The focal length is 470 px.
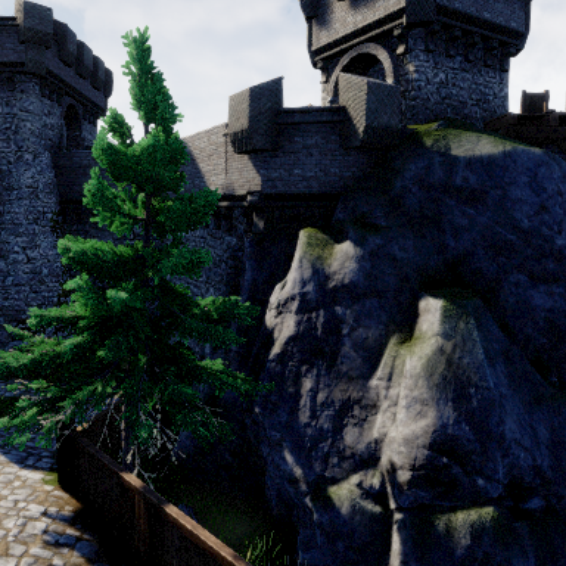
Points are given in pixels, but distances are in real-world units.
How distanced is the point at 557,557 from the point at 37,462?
36.2 feet

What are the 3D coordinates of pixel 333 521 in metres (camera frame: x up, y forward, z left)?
(-4.97, 10.64, -1.02)

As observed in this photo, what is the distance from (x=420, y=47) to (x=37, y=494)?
16.0 meters

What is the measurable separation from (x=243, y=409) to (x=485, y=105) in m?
13.4

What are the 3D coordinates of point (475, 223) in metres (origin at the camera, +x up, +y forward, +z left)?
(1.63, 12.74, -4.99)

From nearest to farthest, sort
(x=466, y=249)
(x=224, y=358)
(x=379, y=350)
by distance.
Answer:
(x=379, y=350)
(x=466, y=249)
(x=224, y=358)

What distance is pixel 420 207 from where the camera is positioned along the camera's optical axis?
13.0 m

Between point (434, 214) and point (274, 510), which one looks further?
point (434, 214)

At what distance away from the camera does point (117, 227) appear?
10.3m

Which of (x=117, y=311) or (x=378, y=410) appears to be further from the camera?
(x=378, y=410)

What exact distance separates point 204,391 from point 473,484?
26.9 ft

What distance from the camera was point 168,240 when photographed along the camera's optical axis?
74.2 feet

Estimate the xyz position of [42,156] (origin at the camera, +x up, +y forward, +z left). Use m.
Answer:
(6.35, 22.23, 12.11)

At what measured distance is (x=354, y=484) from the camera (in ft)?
35.4

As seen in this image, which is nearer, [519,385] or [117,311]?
[117,311]

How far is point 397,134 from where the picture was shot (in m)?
13.8

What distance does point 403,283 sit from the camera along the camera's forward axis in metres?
12.1

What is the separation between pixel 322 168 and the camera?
1409cm

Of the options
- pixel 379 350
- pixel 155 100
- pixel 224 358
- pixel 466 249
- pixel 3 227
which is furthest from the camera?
pixel 3 227

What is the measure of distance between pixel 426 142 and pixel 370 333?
20.8 ft

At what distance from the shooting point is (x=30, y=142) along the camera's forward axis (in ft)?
71.1

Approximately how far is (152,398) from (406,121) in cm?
1156

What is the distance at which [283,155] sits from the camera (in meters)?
14.2
